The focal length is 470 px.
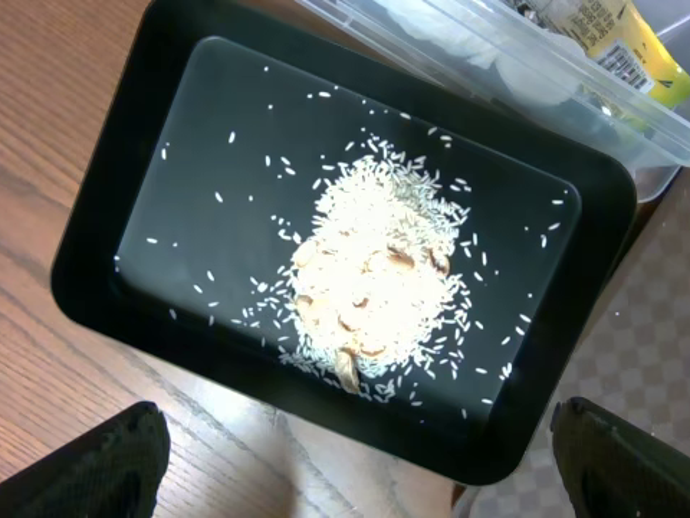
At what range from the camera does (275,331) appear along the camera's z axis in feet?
0.94

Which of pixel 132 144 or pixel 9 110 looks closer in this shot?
pixel 132 144

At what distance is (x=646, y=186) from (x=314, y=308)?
0.670 feet

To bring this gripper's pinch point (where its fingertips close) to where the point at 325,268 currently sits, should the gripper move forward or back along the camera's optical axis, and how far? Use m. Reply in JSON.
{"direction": "forward", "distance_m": 0.183}

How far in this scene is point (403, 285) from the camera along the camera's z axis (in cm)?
27.5

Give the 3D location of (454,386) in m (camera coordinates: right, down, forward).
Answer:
(0.067, 0.078, 0.283)

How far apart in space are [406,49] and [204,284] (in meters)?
0.18

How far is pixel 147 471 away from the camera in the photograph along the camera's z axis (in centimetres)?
8.8

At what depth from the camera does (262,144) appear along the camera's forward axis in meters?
0.28

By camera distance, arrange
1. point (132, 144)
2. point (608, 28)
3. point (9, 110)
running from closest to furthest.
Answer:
point (608, 28) < point (132, 144) < point (9, 110)

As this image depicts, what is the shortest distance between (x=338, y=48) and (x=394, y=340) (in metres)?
0.17

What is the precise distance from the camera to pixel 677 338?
27.4 centimetres

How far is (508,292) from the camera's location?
277mm

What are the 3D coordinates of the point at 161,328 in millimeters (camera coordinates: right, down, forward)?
(-110, 42, 283)

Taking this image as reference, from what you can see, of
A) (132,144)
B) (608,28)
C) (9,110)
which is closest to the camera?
(608,28)

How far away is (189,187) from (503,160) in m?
0.19

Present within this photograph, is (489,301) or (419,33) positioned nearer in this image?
(419,33)

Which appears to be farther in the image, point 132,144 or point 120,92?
point 132,144

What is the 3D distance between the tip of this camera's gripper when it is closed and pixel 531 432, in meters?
0.19

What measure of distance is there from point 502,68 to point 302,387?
210mm

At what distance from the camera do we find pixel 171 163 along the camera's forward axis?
0.927 feet

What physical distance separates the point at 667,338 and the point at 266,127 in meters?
0.27

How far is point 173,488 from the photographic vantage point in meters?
0.30

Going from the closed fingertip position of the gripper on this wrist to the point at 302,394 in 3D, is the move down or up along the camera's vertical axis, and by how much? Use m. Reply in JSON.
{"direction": "down", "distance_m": 0.045}

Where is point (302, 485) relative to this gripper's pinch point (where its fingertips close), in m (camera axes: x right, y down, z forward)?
(-0.028, 0.110, 0.200)

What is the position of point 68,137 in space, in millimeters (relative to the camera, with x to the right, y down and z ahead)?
(-170, -75, 289)

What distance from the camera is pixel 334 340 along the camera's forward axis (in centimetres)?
28.1
